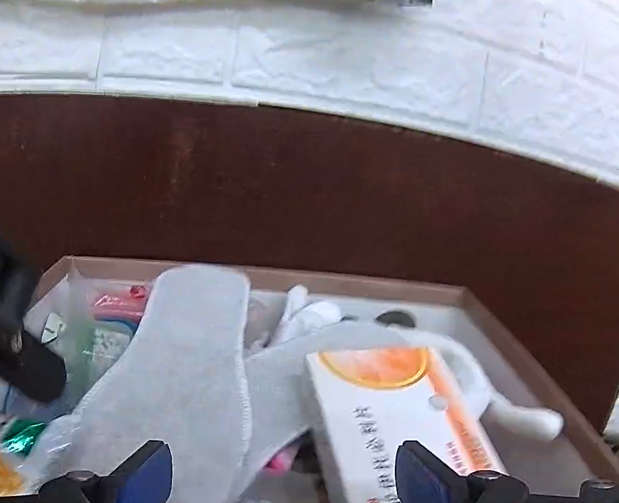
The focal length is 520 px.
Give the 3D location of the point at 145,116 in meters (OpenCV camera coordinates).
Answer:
(-0.111, -0.096, 0.344)

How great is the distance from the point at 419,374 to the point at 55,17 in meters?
0.360

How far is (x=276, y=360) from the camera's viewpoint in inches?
9.67

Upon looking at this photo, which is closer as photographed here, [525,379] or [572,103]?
[525,379]

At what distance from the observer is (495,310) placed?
39.0 centimetres

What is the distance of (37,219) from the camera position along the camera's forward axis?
0.351 m

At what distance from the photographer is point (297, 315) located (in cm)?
31.3

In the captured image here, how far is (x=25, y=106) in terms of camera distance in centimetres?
33.4

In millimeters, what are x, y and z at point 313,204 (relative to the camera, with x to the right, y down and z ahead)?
(3, -33, 364)

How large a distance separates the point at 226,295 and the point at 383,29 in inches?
9.32

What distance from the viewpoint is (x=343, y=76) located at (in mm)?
380

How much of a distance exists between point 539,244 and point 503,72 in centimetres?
14.1

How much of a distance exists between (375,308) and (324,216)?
0.244 feet

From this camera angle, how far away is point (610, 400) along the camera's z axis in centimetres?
41.7

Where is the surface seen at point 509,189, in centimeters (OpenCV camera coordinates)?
(14.9, -4.9, 37.1)

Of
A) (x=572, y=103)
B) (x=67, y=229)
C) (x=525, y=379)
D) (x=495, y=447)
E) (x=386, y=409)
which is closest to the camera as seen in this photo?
(x=386, y=409)

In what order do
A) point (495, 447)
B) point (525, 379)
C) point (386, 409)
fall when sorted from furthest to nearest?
point (525, 379), point (495, 447), point (386, 409)

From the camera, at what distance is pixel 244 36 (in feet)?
1.201

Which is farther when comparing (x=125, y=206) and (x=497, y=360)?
(x=125, y=206)

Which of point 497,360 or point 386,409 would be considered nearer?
point 386,409

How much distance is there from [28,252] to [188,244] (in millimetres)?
126

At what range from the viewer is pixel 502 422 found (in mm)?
231

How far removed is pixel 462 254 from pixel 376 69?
0.502 feet
